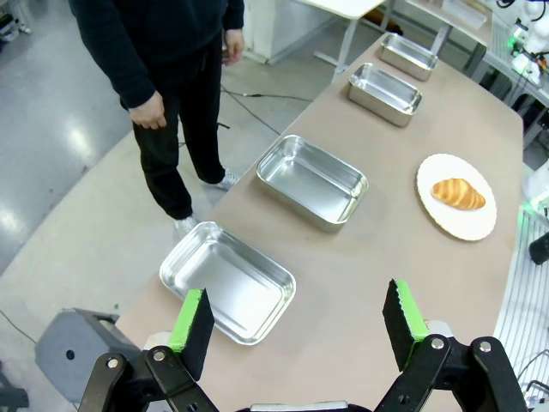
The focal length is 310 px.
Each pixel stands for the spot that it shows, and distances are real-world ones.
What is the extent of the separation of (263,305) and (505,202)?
0.65 metres

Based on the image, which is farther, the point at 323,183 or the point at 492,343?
the point at 323,183

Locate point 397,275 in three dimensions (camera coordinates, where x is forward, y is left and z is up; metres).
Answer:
(0.526, -0.223, -0.118)

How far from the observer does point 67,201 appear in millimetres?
1511

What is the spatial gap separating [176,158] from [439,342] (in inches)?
43.66

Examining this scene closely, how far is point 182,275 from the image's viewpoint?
1.580 feet

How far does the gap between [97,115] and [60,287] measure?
117.2 cm

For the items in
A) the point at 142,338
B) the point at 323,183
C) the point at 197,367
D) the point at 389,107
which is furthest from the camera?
the point at 389,107

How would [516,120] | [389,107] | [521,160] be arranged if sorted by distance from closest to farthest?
[389,107]
[521,160]
[516,120]

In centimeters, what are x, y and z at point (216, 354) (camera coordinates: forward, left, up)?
(43.5, 8.8, -22.0)

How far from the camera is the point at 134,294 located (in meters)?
1.33

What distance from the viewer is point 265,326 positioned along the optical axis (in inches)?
17.59

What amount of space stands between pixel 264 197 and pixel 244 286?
0.17 metres

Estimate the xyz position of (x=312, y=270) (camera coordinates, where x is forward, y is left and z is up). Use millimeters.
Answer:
(517, -64, -101)

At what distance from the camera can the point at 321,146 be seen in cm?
65.1

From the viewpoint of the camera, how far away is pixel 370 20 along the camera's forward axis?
265.8cm

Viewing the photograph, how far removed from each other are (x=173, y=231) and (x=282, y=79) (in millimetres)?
1311

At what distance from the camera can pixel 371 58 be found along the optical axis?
0.85 metres

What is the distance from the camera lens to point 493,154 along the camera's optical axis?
71.7cm

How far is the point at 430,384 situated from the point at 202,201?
1549 mm

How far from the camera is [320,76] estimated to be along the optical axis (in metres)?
2.13

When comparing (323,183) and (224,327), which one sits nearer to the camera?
(224,327)

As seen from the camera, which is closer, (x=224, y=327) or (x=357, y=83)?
(x=224, y=327)
